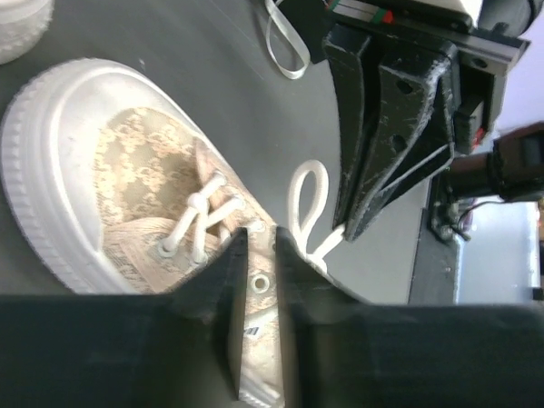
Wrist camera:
The shoe at column 8, row 5 is positioned to the gripper's left.
The along-axis distance from the fingertips to the shoe at column 8, row 5 works out to 6.1 centimetres.
